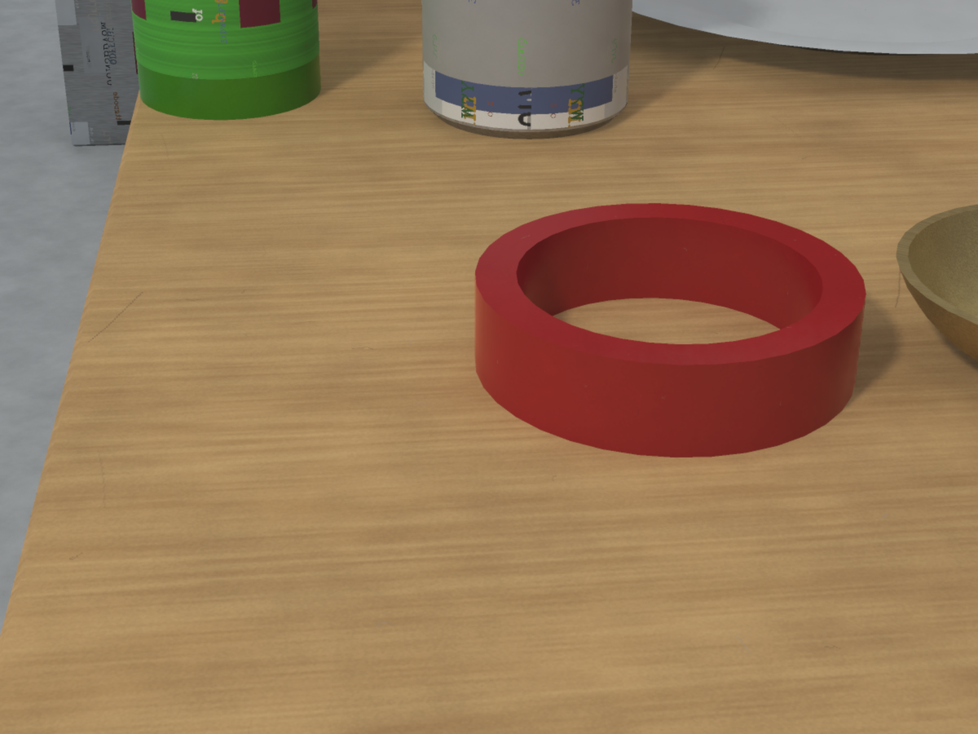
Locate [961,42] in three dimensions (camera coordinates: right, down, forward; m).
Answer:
(0.184, -0.126, 0.637)

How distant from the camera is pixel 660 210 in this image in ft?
1.464

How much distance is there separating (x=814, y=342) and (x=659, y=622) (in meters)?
0.089

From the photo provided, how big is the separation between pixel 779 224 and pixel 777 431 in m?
0.079

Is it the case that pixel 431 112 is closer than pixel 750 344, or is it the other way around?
pixel 750 344

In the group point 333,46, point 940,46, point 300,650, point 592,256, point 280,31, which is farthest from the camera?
point 333,46

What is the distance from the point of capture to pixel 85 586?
330 mm

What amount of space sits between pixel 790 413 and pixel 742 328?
2.40 inches

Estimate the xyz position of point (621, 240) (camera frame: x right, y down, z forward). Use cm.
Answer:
(3.6, -3.4, 44.4)

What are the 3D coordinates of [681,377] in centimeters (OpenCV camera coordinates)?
(4.3, 0.2, 36.7)

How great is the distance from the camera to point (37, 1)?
347.3 centimetres

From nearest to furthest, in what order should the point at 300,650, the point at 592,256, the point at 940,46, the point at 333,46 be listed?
1. the point at 300,650
2. the point at 592,256
3. the point at 940,46
4. the point at 333,46

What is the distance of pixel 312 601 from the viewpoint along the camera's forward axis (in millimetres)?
326

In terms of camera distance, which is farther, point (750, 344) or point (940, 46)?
point (940, 46)

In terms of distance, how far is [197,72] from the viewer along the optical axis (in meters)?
0.575

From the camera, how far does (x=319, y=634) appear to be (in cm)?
31.7

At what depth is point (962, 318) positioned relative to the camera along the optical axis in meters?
0.388

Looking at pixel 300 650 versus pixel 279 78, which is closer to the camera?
pixel 300 650

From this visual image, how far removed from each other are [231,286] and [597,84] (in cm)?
16.9

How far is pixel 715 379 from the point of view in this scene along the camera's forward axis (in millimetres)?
368

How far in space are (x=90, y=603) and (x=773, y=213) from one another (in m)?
0.266

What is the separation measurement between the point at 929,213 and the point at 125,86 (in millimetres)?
2288

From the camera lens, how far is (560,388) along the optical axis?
14.91 inches
